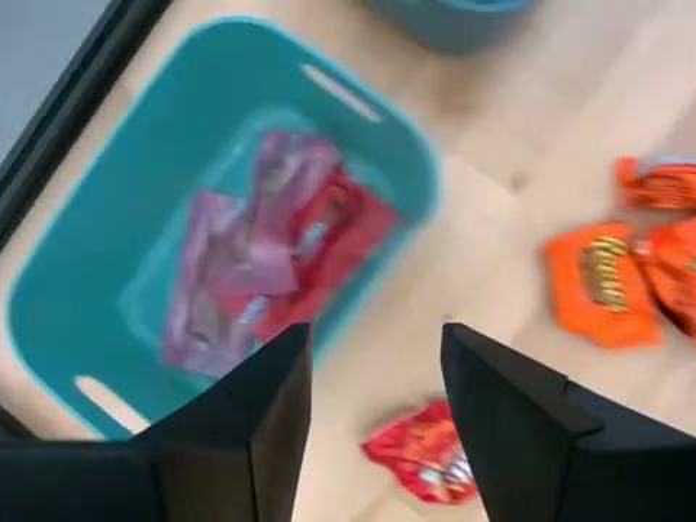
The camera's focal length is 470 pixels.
- Please say distance from gripper finger tip until the orange pack @ (605,309). Give it in inches. Tell me briefly.
- I estimate 8.0 in.
